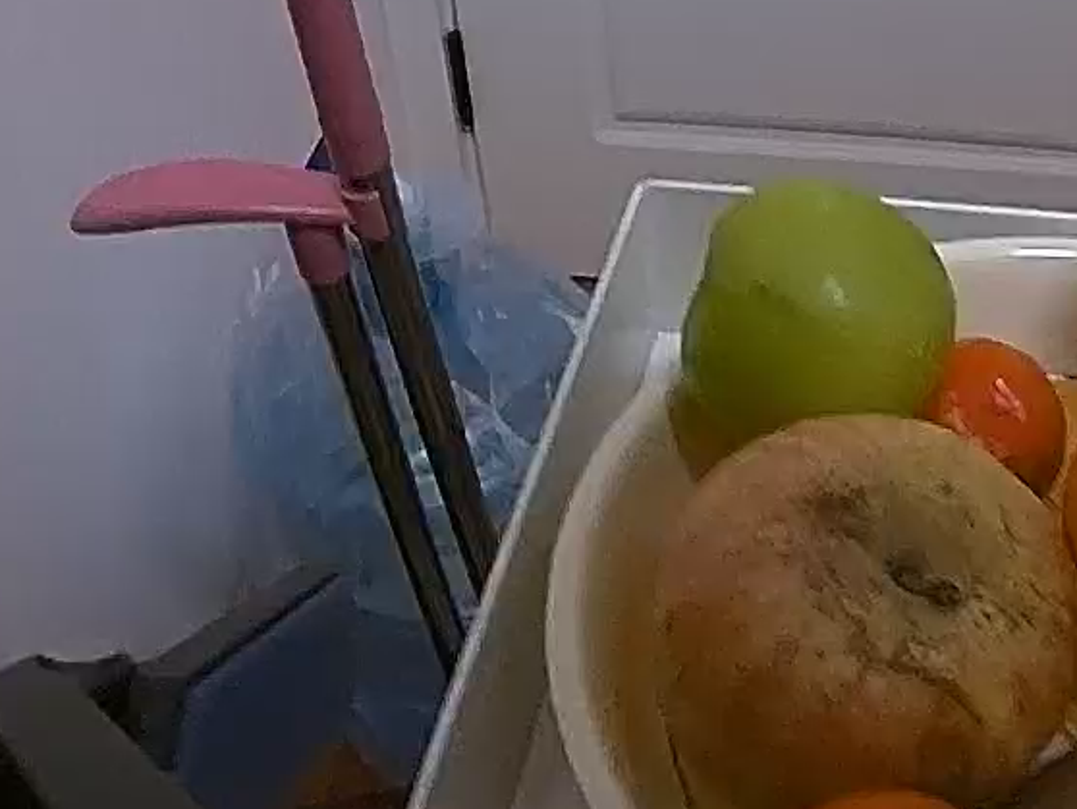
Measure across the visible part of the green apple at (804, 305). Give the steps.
Physical size ~ 5.0 cm
Opposite edges: (684, 329), (948, 278)
Apparent size = sqrt((948 - 684)**2 + (329 - 278)**2) = 269 px
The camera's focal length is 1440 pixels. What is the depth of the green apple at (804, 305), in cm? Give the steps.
Distance from the camera = focal length * physical size / apparent size = 1440 * 5.0 / 269 = 26.8 cm
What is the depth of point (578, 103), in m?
1.394
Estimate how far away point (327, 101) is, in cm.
45.3
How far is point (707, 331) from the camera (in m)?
0.262
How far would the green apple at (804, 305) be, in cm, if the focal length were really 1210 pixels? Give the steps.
Distance from the camera = focal length * physical size / apparent size = 1210 * 5.0 / 269 = 22.5 cm
